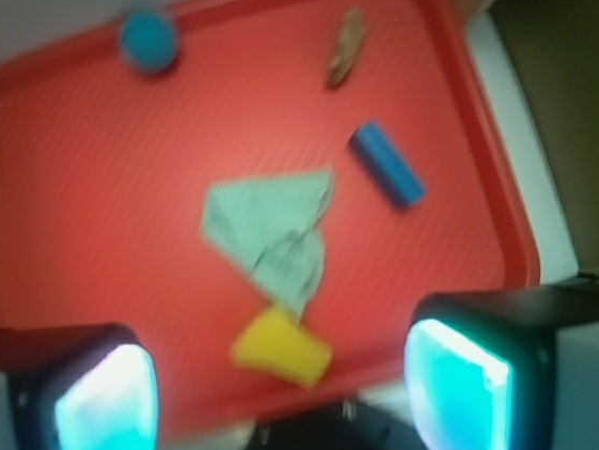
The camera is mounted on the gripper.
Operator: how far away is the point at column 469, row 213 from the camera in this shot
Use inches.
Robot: 10.6
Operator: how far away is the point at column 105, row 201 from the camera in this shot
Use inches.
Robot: 10.2
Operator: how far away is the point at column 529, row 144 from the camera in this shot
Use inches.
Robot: 10.9
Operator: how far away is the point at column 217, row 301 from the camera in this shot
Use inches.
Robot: 10.1
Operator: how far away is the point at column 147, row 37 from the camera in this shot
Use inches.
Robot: 9.8
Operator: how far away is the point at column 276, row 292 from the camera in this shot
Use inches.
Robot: 9.9
